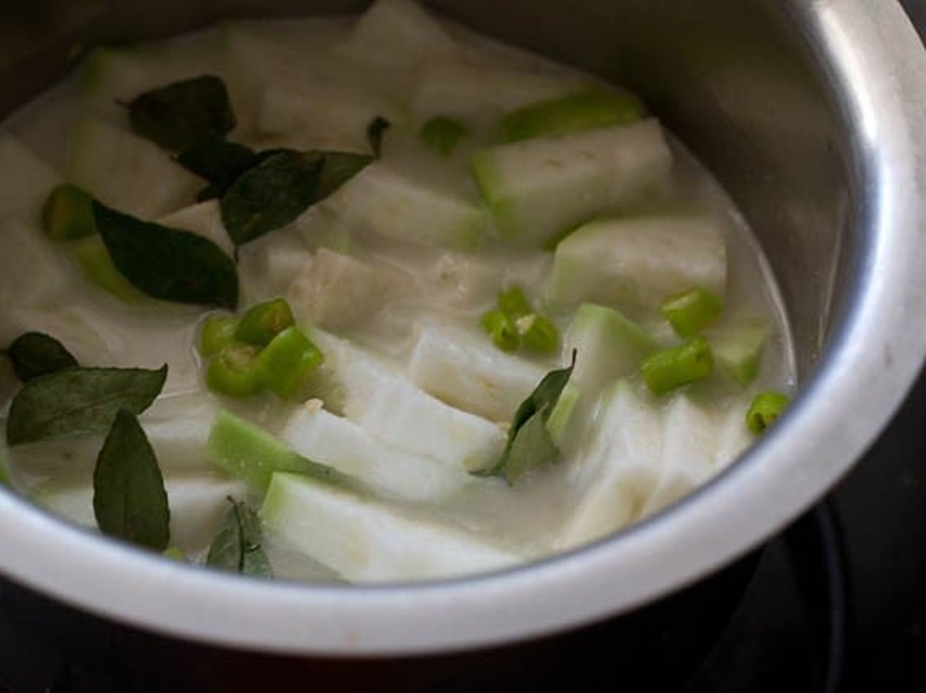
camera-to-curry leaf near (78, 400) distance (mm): 485
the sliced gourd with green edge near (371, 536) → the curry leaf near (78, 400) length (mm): 73
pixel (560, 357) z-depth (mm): 517
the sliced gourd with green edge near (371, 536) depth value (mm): 453
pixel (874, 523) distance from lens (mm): 530
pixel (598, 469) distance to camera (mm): 480
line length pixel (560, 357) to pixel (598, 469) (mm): 43
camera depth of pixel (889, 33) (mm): 472
